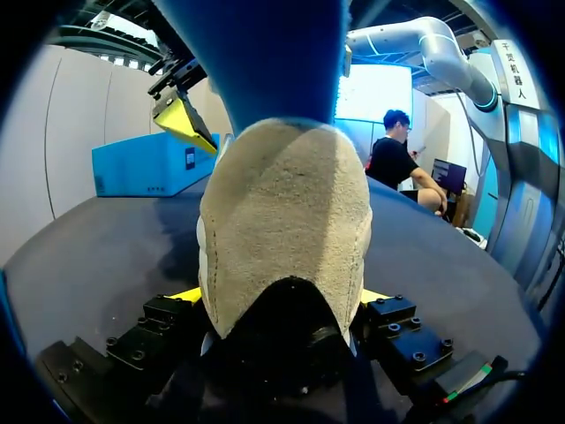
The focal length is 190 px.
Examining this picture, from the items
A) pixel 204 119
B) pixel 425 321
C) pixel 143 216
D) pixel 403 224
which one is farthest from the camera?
pixel 204 119

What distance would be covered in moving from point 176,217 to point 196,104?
2.663 m

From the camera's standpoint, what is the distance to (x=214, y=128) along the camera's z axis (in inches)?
92.51

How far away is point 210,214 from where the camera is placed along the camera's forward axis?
0.227 ft

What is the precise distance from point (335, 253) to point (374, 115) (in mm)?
1943

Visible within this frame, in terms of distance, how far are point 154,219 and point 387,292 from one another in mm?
329

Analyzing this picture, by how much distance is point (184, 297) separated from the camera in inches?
3.39

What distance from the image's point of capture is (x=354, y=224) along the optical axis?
0.226ft

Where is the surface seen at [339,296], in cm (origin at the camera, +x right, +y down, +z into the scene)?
(2.3, 3.2, 6.7)

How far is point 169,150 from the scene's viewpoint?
1.030ft

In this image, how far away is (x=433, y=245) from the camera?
22.8 cm

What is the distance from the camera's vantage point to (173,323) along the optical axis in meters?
0.063

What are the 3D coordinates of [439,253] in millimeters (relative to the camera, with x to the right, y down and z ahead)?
(240, 57, 204)

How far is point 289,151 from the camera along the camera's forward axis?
61 millimetres

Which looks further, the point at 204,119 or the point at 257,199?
the point at 204,119

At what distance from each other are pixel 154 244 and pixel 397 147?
136.1 cm

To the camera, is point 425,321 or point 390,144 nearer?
point 425,321

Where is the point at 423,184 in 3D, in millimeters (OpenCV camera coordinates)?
(886, -201, 905)

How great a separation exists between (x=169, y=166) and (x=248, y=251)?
36.0 cm

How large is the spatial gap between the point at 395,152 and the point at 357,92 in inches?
37.12

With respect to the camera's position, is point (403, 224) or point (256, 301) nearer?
point (256, 301)

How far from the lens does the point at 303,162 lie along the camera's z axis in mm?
62

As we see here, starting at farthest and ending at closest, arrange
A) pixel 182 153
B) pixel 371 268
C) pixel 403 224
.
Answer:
pixel 182 153 → pixel 403 224 → pixel 371 268
